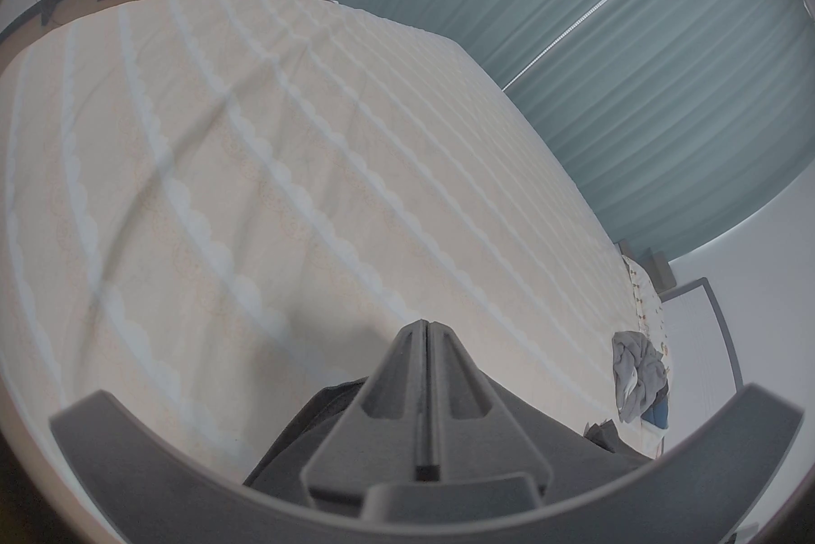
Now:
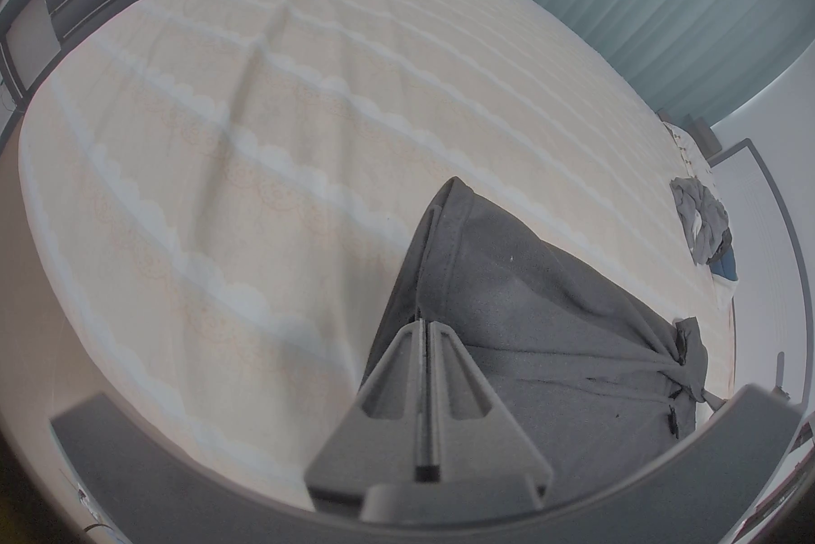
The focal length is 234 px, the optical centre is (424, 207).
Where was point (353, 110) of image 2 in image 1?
[229, 299]
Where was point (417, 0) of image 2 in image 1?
[392, 116]
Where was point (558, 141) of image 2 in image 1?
[485, 334]
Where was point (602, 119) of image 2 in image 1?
[553, 282]
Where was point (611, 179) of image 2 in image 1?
[538, 368]
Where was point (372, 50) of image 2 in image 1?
[290, 199]
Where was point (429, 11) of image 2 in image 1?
[397, 137]
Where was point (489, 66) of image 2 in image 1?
[435, 229]
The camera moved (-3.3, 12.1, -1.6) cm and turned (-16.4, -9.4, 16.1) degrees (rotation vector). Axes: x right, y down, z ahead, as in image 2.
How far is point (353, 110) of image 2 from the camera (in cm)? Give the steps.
Match in image 1: (229, 299)
Lens distortion: too large to triangulate
Estimated depth: about 16.3 cm
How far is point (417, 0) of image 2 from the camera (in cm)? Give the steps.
Match in image 1: (392, 116)
Lens distortion: too large to triangulate
Estimated depth: about 28.8 cm
